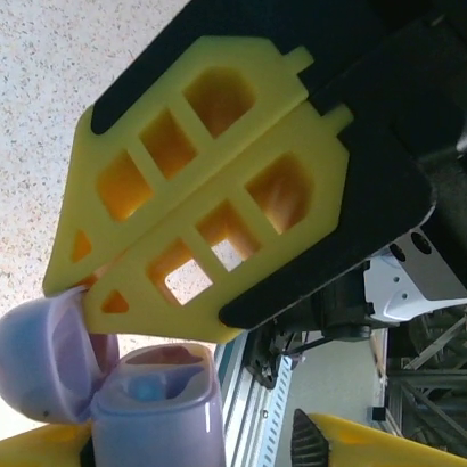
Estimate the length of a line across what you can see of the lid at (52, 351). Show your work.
Physical size ≈ 2.1 cm
Opposite edges: (37, 299), (73, 421)
Apparent size = sqrt((73 - 37)^2 + (421 - 299)^2) = 127 px
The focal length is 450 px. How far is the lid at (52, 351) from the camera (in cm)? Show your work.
Depth = focal length * physical size / apparent size = 450 * 2.1 / 127 = 7.4 cm
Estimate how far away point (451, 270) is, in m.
0.103
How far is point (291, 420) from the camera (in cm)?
58.6
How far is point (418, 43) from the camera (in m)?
0.063
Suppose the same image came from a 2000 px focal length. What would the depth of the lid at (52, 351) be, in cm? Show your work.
Depth = focal length * physical size / apparent size = 2000 * 2.1 / 127 = 33.1 cm
